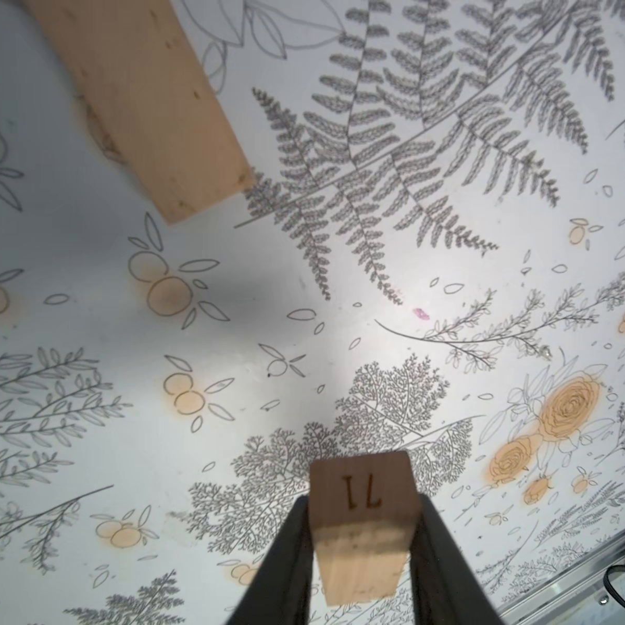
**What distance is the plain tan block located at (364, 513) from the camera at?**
Measured from the camera, the plain tan block located at (364, 513) is 3.3 inches away.

